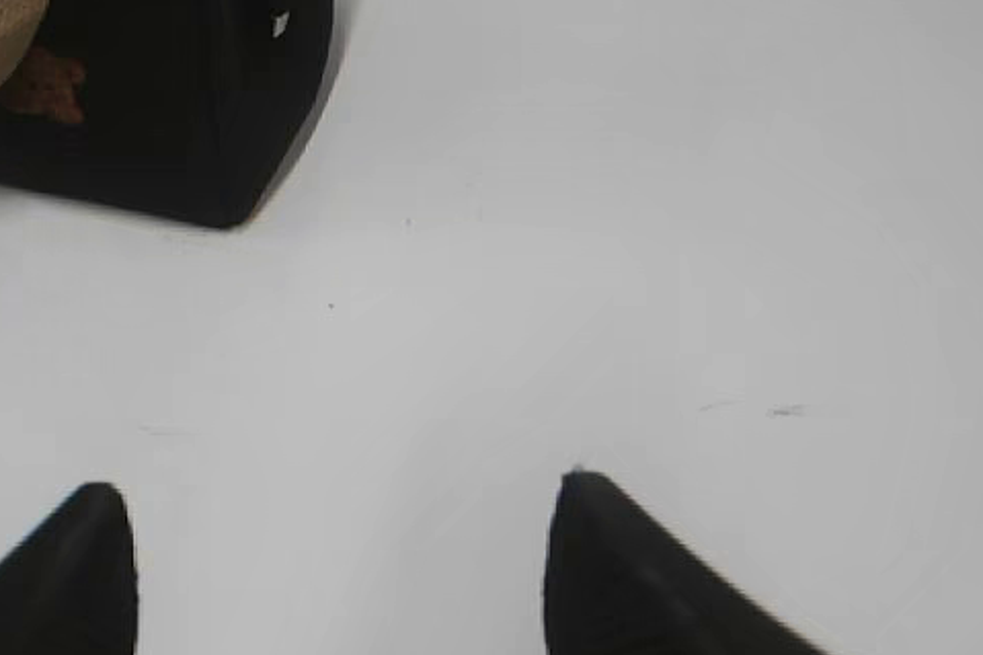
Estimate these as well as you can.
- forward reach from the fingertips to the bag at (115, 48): 307 millimetres
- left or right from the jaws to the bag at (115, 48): left
